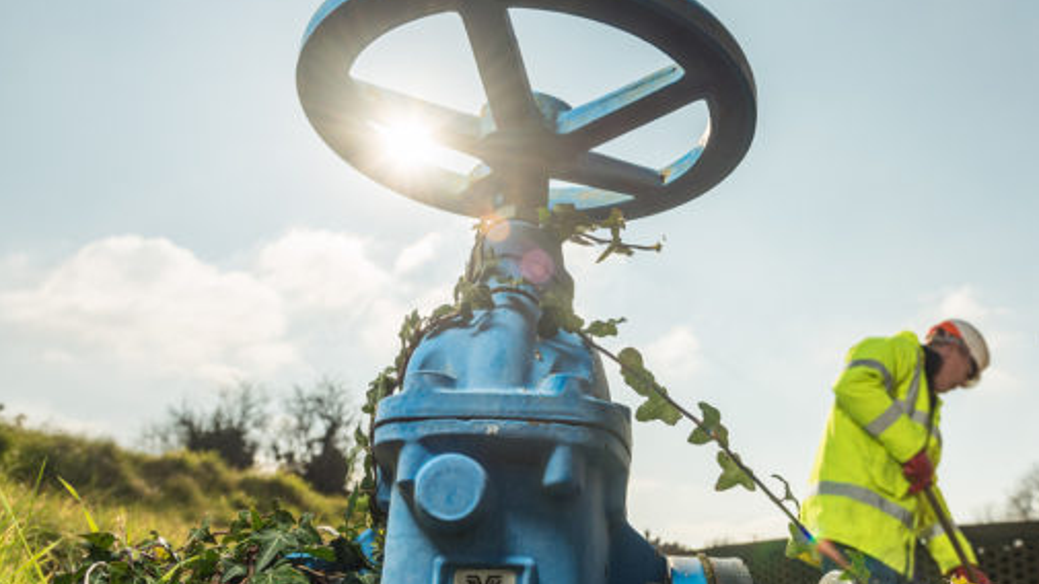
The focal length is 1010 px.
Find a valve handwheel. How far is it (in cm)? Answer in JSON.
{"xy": [515, 107], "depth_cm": 83.0}
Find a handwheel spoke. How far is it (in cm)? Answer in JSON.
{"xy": [628, 107], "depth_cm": 83.2}
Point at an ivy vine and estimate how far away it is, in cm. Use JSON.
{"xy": [628, 371], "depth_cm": 80.5}
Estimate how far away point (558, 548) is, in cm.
66.4
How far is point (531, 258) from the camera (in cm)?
81.1
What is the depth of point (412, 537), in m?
0.67
